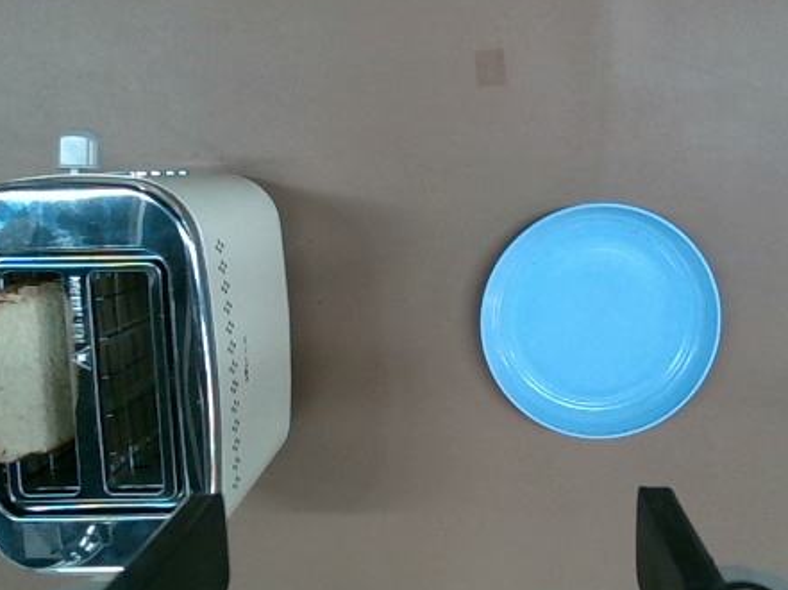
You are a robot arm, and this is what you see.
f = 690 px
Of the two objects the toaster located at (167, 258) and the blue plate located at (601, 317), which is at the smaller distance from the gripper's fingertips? The toaster.
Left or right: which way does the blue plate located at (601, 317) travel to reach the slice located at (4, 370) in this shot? Left.
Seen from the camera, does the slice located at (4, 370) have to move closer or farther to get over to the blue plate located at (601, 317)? Farther.
